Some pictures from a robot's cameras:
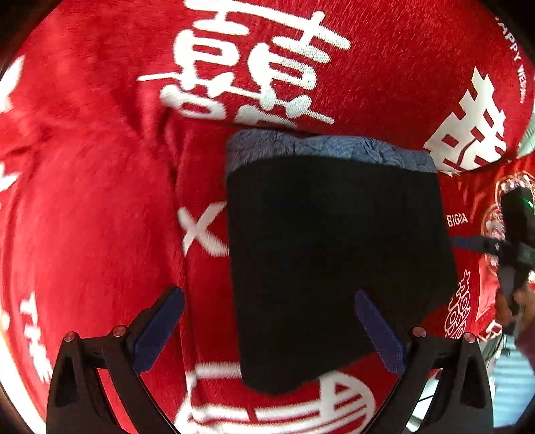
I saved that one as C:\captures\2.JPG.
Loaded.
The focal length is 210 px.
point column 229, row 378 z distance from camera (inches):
6
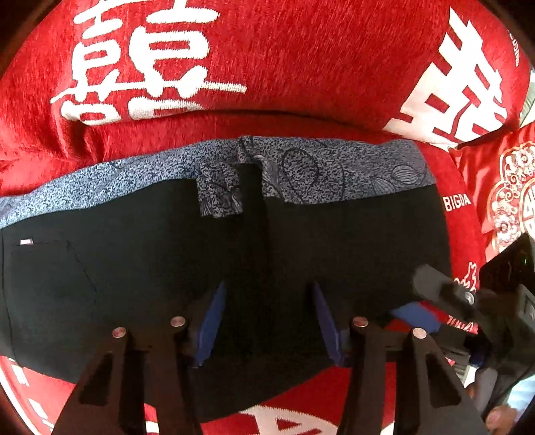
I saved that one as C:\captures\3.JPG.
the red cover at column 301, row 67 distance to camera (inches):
5
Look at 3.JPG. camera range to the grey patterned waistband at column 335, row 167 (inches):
6
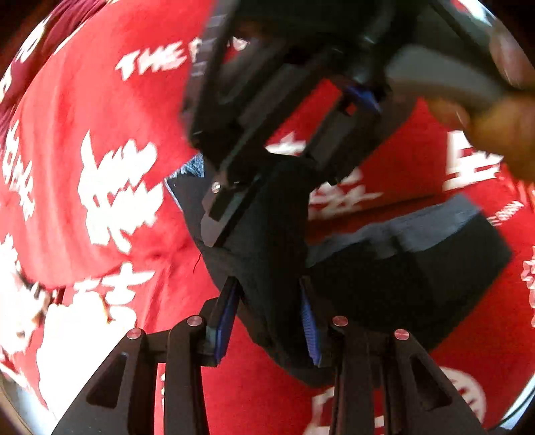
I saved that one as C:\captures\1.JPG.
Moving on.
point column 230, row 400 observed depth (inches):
7
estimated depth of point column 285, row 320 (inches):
4
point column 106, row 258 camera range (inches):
12
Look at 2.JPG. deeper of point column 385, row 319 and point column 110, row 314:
point column 110, row 314
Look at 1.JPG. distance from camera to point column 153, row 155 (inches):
10
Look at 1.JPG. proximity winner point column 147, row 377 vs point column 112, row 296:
point column 147, row 377
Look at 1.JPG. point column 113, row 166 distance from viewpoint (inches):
9
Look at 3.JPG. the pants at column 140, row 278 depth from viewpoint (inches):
4
